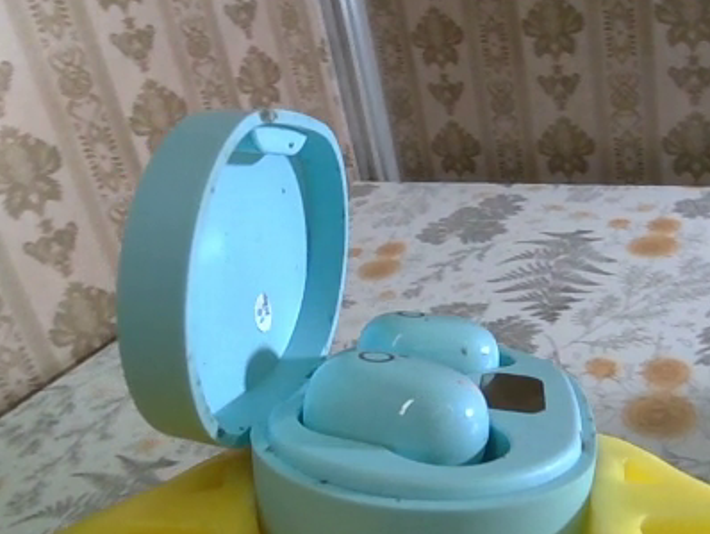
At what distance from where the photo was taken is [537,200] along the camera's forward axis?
2.292 feet

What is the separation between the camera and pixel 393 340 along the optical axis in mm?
95

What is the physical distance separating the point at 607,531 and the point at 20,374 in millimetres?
591

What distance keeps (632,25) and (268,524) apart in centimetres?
70.8

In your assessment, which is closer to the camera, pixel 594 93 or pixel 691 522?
pixel 691 522

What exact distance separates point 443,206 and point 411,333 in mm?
662

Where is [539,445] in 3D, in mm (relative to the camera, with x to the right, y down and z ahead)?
(19, 18, 71)

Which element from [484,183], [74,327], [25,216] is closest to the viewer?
[25,216]

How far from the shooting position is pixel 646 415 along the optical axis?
384mm

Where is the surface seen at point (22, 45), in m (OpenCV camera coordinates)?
(-0.259, -0.174, 0.556)

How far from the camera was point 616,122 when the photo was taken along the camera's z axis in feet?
2.35

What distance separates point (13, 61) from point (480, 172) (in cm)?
51.4

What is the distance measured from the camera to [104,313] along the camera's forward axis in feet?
2.08

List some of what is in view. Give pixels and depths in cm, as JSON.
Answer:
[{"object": "light blue charging case", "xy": [420, 524], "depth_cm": 6.3}]

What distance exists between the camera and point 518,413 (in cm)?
7.9

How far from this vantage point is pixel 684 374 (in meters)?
0.41

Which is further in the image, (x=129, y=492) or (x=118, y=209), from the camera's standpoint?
(x=118, y=209)

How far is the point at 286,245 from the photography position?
0.11 m
